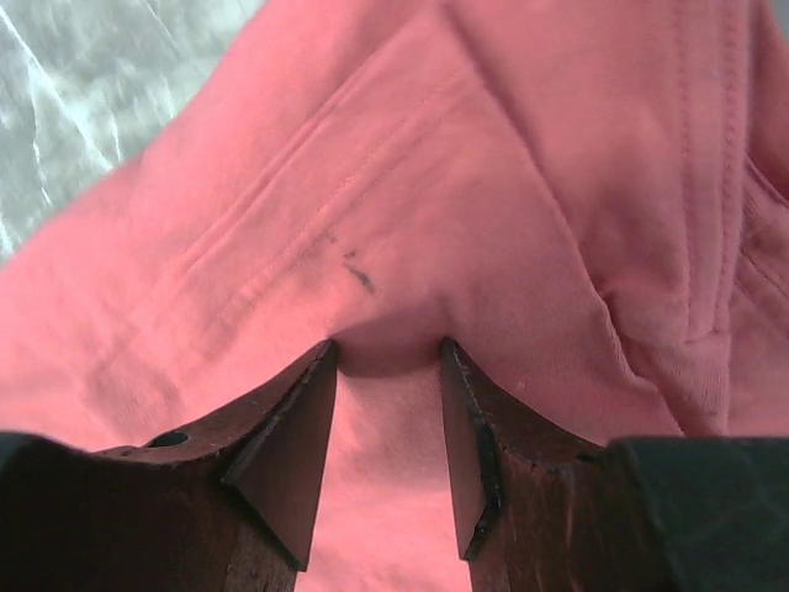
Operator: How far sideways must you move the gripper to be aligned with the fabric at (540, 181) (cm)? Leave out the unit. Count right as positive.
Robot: +4.1
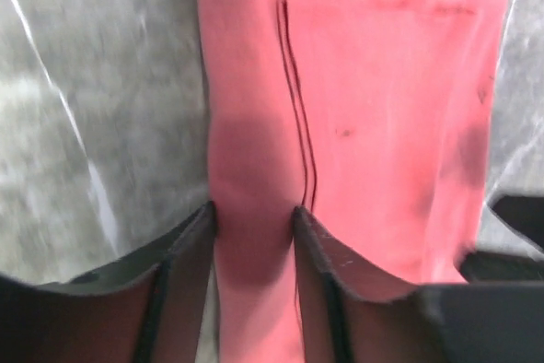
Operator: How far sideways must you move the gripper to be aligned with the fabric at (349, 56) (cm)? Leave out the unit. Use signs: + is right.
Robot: +4.5
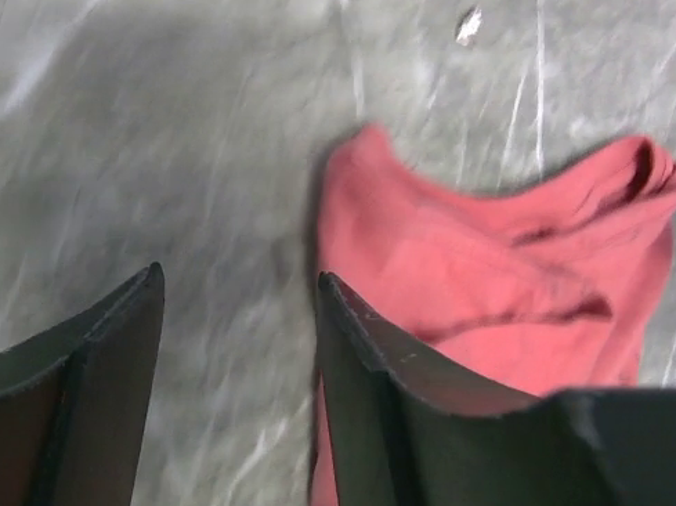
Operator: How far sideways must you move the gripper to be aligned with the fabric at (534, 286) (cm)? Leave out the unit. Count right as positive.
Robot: +12.0
